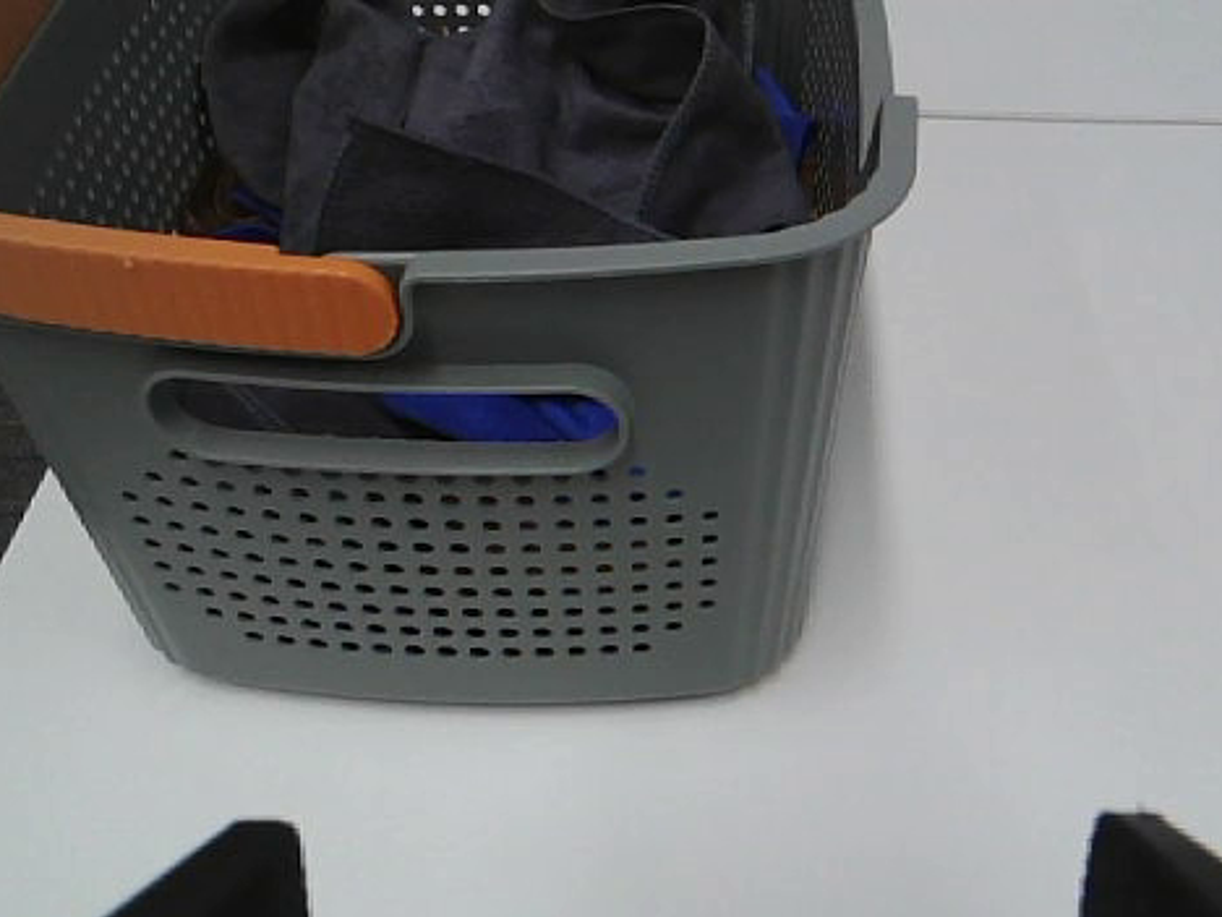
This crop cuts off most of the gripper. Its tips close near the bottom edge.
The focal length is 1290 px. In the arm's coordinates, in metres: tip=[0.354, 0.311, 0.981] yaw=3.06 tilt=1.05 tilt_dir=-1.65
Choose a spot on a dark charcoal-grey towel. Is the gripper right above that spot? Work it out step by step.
Dark charcoal-grey towel: pixel (518, 118)
Where the gripper would land: below the image
Gap right in the image ≈ -0.064 m
Gap up in the image ≈ 0.400 m
Image right, in the arm's axes = (cos(yaw), sin(yaw)) = (cos(3.06), sin(3.06)) = (-0.997, 0.082)
Image up, in the arm's axes = (-sin(yaw), cos(yaw)) = (-0.082, -0.997)
Move = gap right × image right + gap up × image up = -0.064 × (-0.997, 0.082) + 0.400 × (-0.082, -0.997) = (0.031, -0.404) m
Target = tip + move = (0.354, 0.311) + (0.031, -0.404) = (0.385, -0.093) m
Distance to move = √(0.031² + (-0.404)²) = 0.405 m
Lined up (within 0.02 m)? 0.405 ≥ 0.02, so no
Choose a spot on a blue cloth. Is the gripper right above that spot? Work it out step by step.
Blue cloth: pixel (492, 421)
Where the gripper would land: below the image
Gap right in the image ≈ -0.064 m
Gap up in the image ≈ 0.263 m
Image right, in the arm's axes = (cos(yaw), sin(yaw)) = (cos(3.06), sin(3.06)) = (-0.997, 0.082)
Image up, in the arm's axes = (-sin(yaw), cos(yaw)) = (-0.082, -0.997)
Move = gap right × image right + gap up × image up = -0.064 × (-0.997, 0.082) + 0.263 × (-0.082, -0.997) = (0.042, -0.267) m
Target = tip + move = (0.354, 0.311) + (0.042, -0.267) = (0.396, 0.044) m
Distance to move = √(0.042² + (-0.267)²) = 0.270 m
Lined up (within 0.02 m)? 0.270 ≥ 0.02, so no
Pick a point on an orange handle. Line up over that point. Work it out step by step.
Orange handle: pixel (110, 262)
Where the gripper would land: below the image
Gap right in the image ≈ -0.125 m
Gap up in the image ≈ 0.181 m
Image right, in the arm's axes = (cos(yaw), sin(yaw)) = (cos(3.06), sin(3.06)) = (-0.997, 0.082)
Image up, in the arm's axes = (-sin(yaw), cos(yaw)) = (-0.082, -0.997)
Move = gap right × image right + gap up × image up = -0.125 × (-0.997, 0.082) + 0.181 × (-0.082, -0.997) = (0.110, -0.191) m
Target = tip + move = (0.354, 0.311) + (0.110, -0.191) = (0.464, 0.120) m
Distance to move = √(0.110² + (-0.191)²) = 0.220 m
Lined up before moving (within 0.02 m)? 0.220 ≥ 0.02, so no
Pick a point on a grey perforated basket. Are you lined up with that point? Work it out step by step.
Grey perforated basket: pixel (492, 523)
Where the gripper would land: below the image
Gap right in the image ≈ -0.052 m
Gap up in the image ≈ 0.187 m
Image right, in the arm's axes = (cos(yaw), sin(yaw)) = (cos(3.06), sin(3.06)) = (-0.997, 0.082)
Image up, in the arm's axes = (-sin(yaw), cos(yaw)) = (-0.082, -0.997)
Move = gap right × image right + gap up × image up = -0.052 × (-0.997, 0.082) + 0.187 × (-0.082, -0.997) = (0.037, -0.191) m
Target = tip + move = (0.354, 0.311) + (0.037, -0.191) = (0.391, 0.120) m
Distance to move = √(0.037² + (-0.191)²) = 0.195 m
Lined up (within 0.02 m)? 0.195 ≥ 0.02, so no
